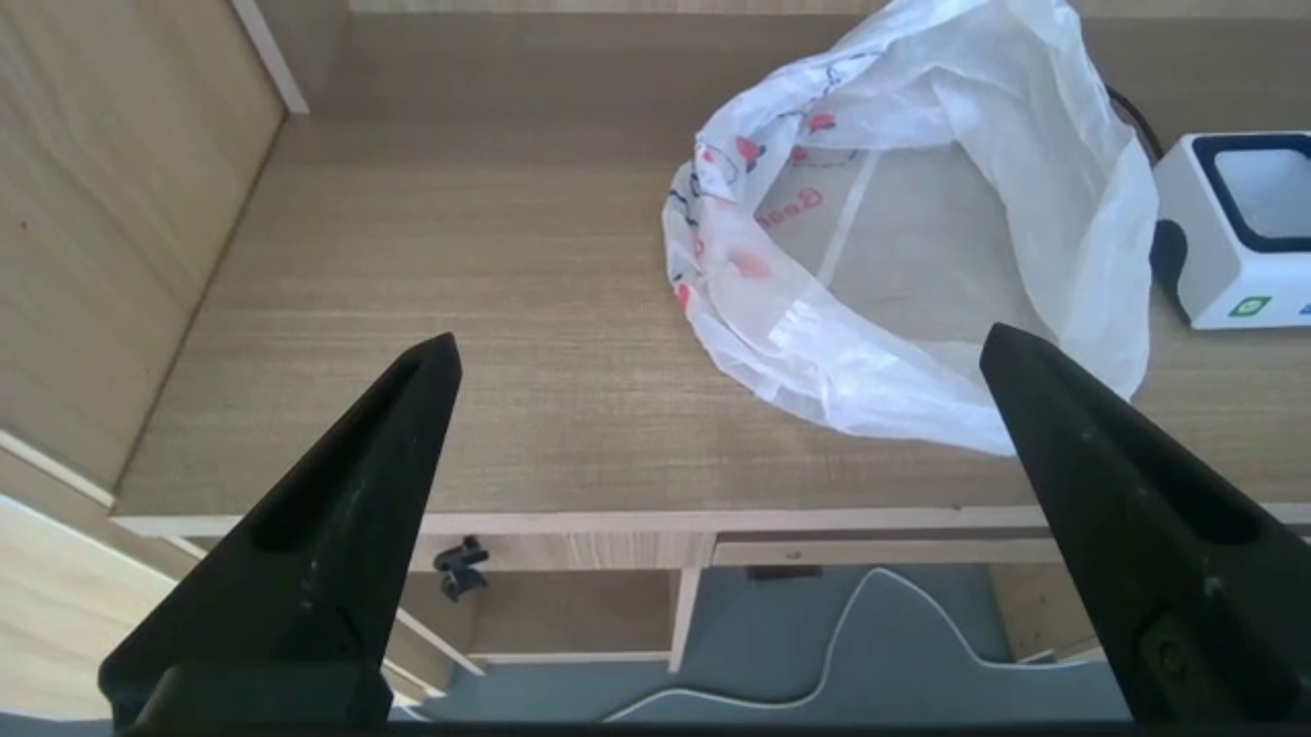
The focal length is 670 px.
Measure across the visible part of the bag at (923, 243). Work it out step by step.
Actual size ≈ 25.6 cm
Edges: (707, 352), (1138, 137)
Size in the image = √((1138 - 707)² + (352 - 137)²) = 482 px
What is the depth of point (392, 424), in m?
0.099
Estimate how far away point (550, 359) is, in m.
0.385
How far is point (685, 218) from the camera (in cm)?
41.4
